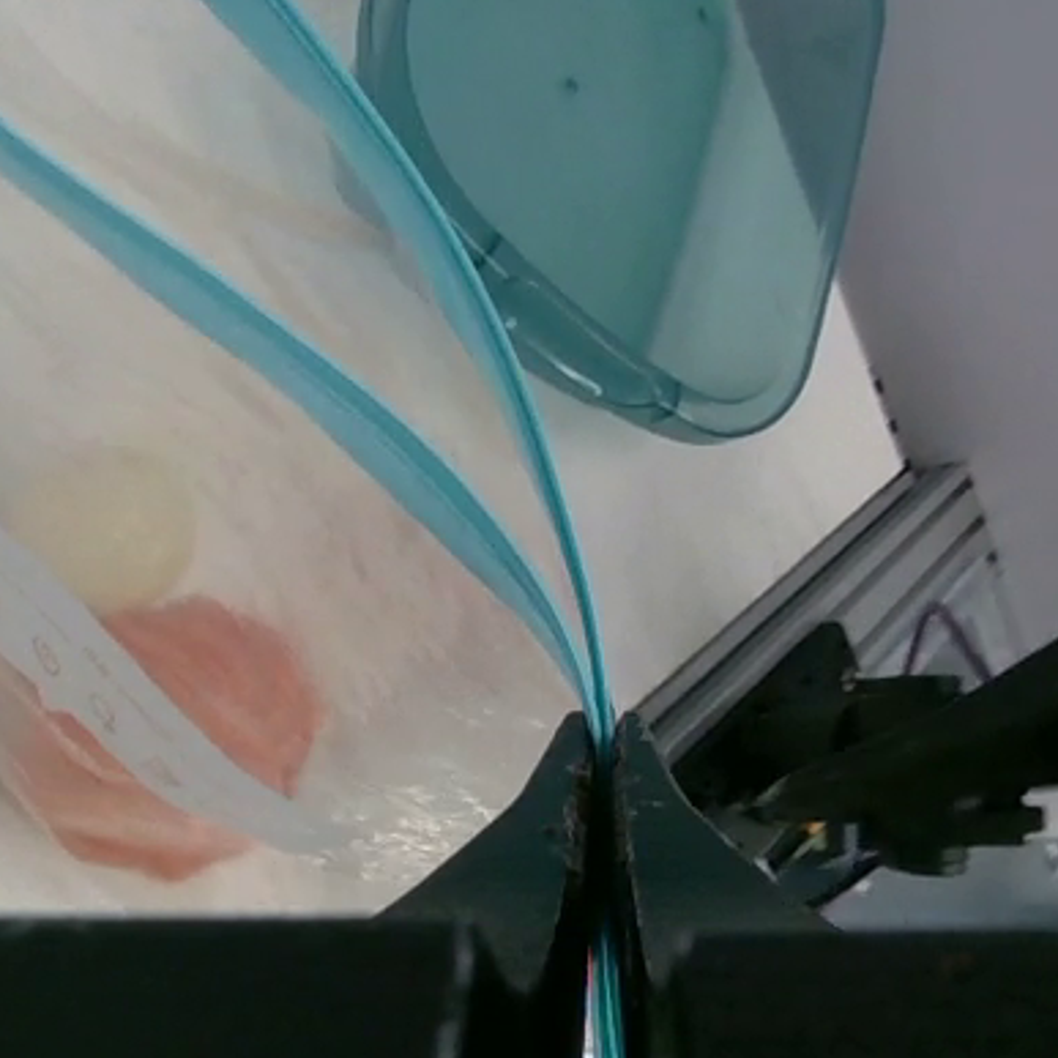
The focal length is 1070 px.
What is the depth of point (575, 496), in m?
0.508
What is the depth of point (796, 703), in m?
0.564
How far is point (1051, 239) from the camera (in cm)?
65.2
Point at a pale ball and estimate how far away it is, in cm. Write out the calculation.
Location: (99, 523)
Endpoints: (56, 466), (178, 583)
Size in the image = sqrt((178 - 56)**2 + (583 - 466)**2) = 169 px
Physical size ~ 5.4 cm
Distance = focal length * physical size / size in the image = 1070 * 5.4 / 169 = 34.2 cm
